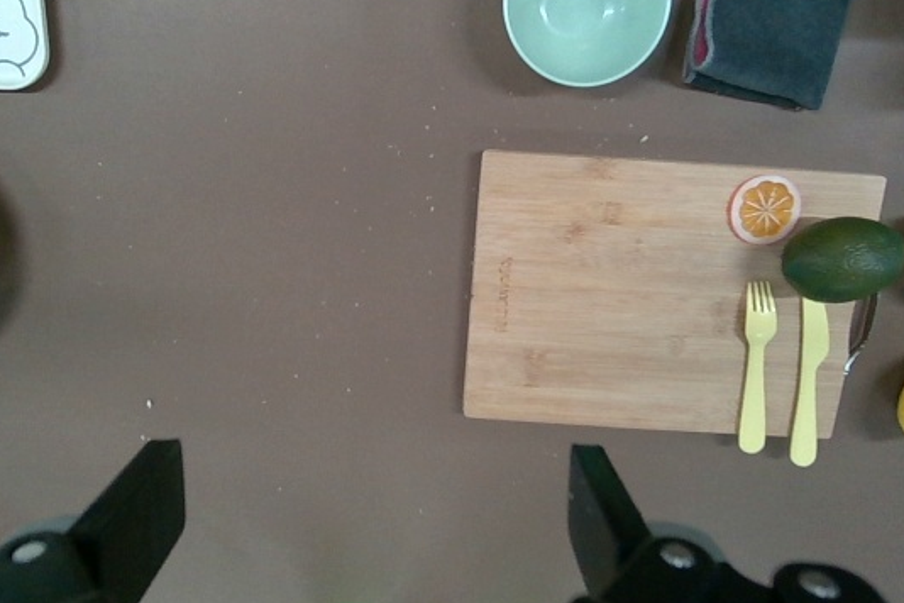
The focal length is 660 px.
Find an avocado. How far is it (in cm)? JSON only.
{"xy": [840, 260], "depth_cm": 48.5}
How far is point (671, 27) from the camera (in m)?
0.521
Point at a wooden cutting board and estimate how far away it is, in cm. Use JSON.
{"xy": [608, 295], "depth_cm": 55.5}
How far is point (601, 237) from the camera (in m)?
0.544
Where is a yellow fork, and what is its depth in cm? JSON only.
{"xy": [762, 324], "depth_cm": 54.5}
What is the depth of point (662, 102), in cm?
53.4
